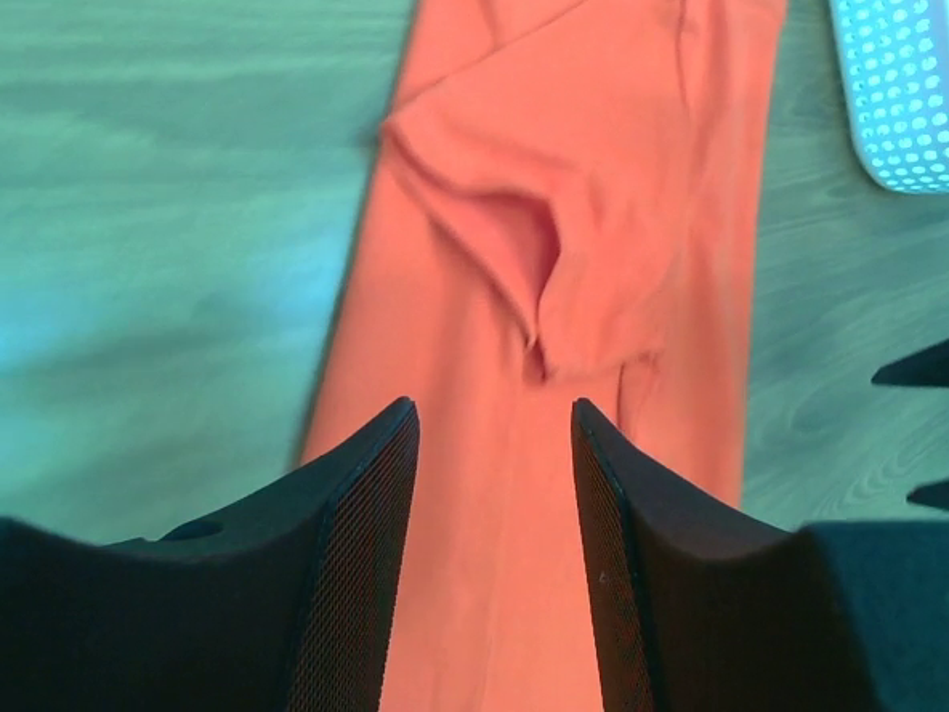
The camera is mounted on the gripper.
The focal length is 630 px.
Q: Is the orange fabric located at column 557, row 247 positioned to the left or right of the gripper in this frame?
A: Right.
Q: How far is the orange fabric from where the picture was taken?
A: 28.9 cm.
